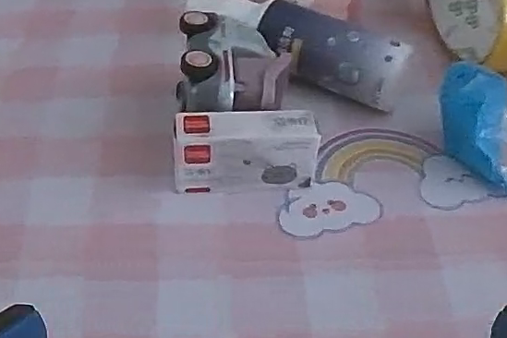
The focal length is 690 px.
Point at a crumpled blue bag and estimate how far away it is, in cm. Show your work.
Pixel: (476, 124)
Edge pixels: (468, 62), (484, 185)
Size in the image = sqrt((484 - 468)**2 + (185 - 62)**2) = 124 px
Real size ~ 5.3 cm
Depth = focal length * real size / size in the image = 690 * 5.3 / 124 = 29.5 cm
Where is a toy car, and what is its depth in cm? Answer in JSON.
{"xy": [212, 60], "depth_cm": 27.2}
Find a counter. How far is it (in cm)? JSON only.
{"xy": [198, 297], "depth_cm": 24.0}
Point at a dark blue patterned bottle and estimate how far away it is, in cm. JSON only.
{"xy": [347, 54], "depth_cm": 30.6}
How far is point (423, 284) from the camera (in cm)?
24.8
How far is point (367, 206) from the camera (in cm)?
27.6
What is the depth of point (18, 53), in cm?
34.1
